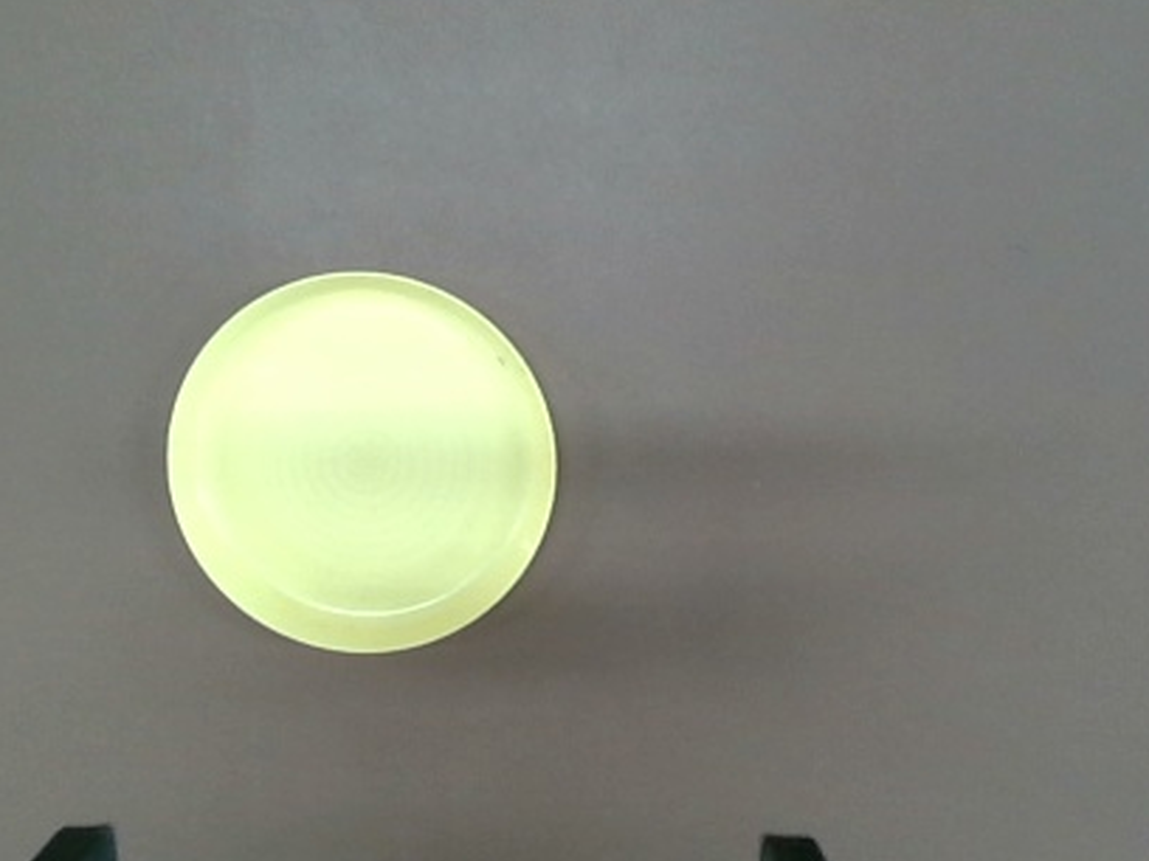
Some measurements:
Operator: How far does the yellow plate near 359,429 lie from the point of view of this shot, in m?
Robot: 0.530 meters
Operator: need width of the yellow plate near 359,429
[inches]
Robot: 7.3 inches
